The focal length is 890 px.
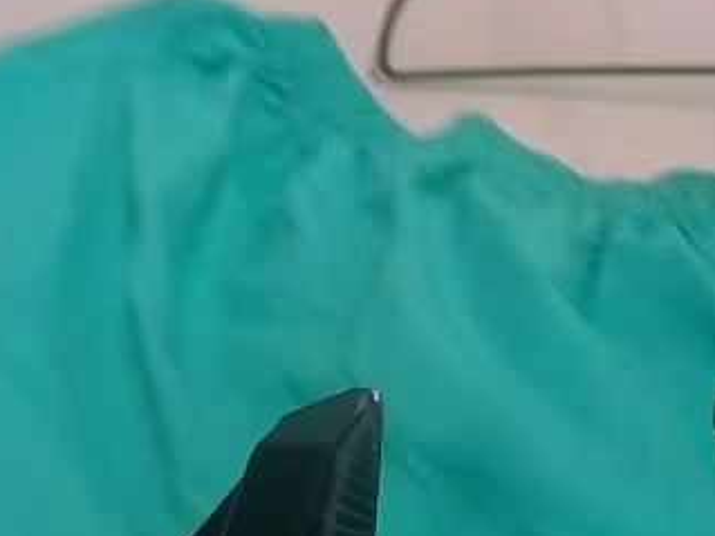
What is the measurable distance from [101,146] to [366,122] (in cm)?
8.8

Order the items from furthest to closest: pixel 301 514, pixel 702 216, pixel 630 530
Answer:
pixel 702 216
pixel 630 530
pixel 301 514

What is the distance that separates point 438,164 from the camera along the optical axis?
297 mm

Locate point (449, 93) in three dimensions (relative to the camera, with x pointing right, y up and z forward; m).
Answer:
(0.038, 0.071, 0.366)

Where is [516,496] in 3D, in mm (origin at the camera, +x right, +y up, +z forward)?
(36, -53, 199)

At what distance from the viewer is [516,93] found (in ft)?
1.212

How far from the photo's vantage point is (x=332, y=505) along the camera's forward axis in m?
0.075

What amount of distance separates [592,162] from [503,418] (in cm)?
15.6

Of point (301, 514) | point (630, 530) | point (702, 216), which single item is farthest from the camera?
point (702, 216)

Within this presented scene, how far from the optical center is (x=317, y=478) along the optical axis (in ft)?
0.254

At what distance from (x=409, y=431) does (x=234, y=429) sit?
0.042 m

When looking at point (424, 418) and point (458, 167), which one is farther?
point (458, 167)

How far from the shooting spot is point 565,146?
0.342 metres

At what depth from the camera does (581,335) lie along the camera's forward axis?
239 mm

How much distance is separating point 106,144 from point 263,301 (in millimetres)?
87

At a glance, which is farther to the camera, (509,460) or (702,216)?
(702,216)

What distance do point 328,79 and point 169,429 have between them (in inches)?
6.47

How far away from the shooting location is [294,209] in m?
0.279

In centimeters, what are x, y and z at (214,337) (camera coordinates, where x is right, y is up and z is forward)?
(-3.7, -1.9, 24.0)

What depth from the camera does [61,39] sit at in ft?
1.126

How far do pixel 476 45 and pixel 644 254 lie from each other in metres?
0.163

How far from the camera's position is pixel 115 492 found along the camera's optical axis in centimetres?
20.5

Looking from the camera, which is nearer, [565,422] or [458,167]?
[565,422]
